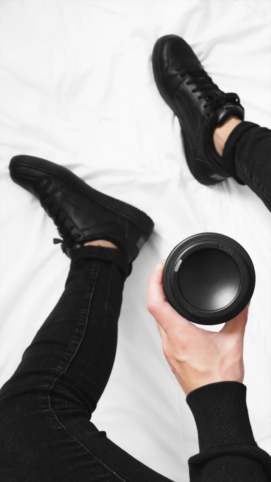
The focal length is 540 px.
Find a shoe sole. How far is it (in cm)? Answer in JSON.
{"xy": [182, 122], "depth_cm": 93.8}
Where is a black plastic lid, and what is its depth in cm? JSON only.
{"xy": [209, 278], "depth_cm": 59.8}
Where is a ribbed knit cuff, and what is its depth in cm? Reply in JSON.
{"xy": [221, 414], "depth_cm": 54.9}
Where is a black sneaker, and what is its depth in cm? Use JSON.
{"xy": [194, 104], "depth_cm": 92.1}
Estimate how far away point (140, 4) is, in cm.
94.5
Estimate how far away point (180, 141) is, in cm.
93.5
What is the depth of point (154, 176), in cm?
90.4
